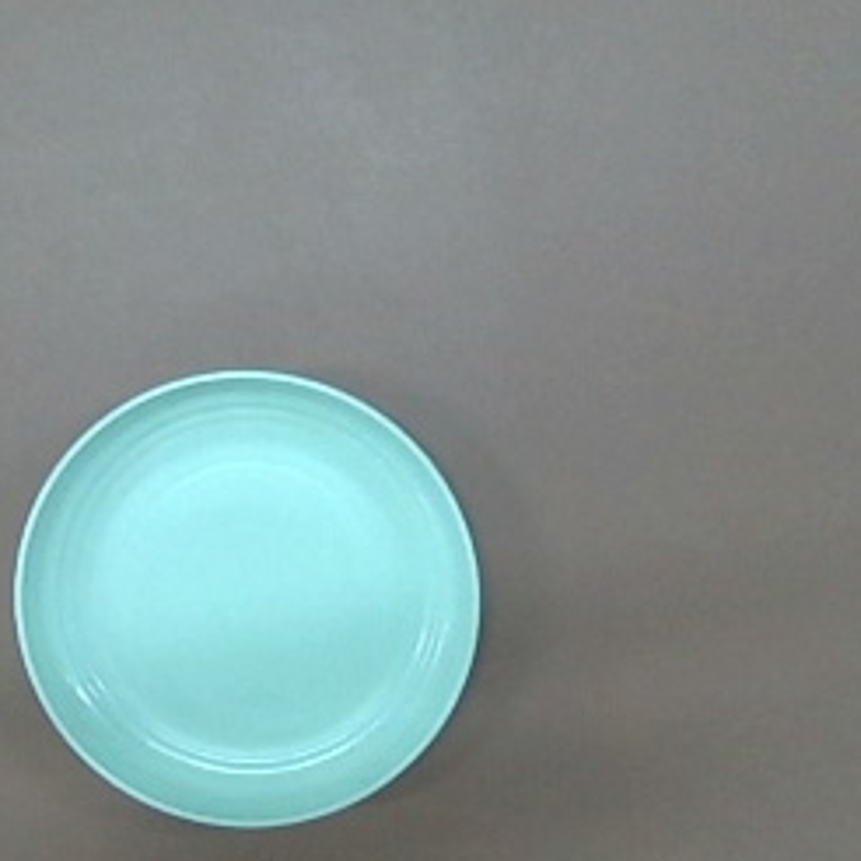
Any idea how wide the green plate is?
(A) 19.6 cm (B) 10.1 cm
(A) 19.6 cm
Say the depth of the green plate.
(A) 59.5 cm (B) 107.9 cm
(A) 59.5 cm
